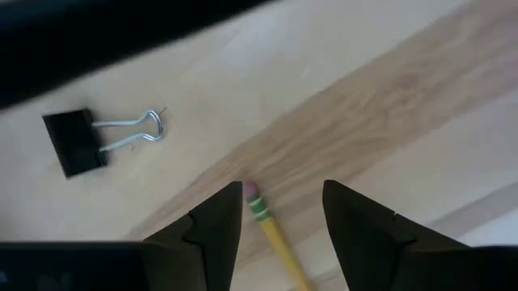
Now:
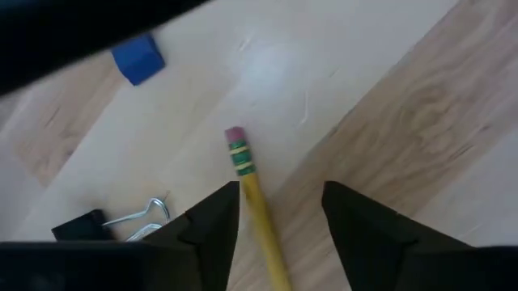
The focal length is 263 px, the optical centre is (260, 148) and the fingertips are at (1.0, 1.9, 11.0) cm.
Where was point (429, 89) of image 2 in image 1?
[406, 77]
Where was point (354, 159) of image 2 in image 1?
[335, 117]
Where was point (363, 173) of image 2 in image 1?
[338, 129]
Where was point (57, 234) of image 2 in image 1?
[49, 125]
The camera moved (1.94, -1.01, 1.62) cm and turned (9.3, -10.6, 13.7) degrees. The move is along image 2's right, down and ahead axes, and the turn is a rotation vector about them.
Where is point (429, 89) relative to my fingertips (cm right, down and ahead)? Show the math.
Same point in image 1: (406, 77)
Lens distortion: small
Corrected for the turn = (406, 77) rotated by (-9.3, 10.6, -13.7) degrees = (450, 74)
Parallax in x = 450 - 429 = 21 px
Pixels from centre = 450 - 260 = 190 px
Depth = (focal length * move right - pixels from centre * move ahead) / parallax = (263 * 1.94 - 190 * 1.62) / 21 = (510.22 - 307.8) / 21 = 202.42 / 21 = 9.6 cm
Right of the camera = (x - centre x) * depth / focal length = (429 - 260) * 9.6 / 263 = 6.2 cm
Down from the camera = (y - centre y) * depth / focal length = (89 - 148) * 9.6 / 263 = -2.2 cm
From the fingertips = (right, down, depth) - fingertips = (6.2, -2.2, 9.6) - (1.0, 1.9, 11.0) = (5.2, -4.1, -1.4) cm
If I closed now, would that point be between the fingertips? no
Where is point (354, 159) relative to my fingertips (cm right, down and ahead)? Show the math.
Same point in image 1: (335, 117)
Lens distortion: small
Corrected for the turn = (335, 117) rotated by (-9.3, 10.6, -13.7) degrees = (384, 135)
Parallax in x = 384 - 354 = 30 px
Pixels from centre = 384 - 260 = 124 px
Depth = (focal length * move right - pixels from centre * move ahead) / parallax = (263 * 1.94 - 124 * 1.62) / 30 = (510.22 - 200.88) / 30 = 309.34 / 30 = 10.3 cm
Right of the camera = (x - centre x) * depth / focal length = (354 - 260) * 10.3 / 263 = 3.7 cm
Down from the camera = (y - centre y) * depth / focal length = (159 - 148) * 10.3 / 263 = 0.4 cm
From the fingertips = (right, down, depth) - fingertips = (3.7, 0.4, 10.3) - (1.0, 1.9, 11.0) = (2.7, -1.5, -0.7) cm
If I closed now, would that point be between the fingertips? maybe
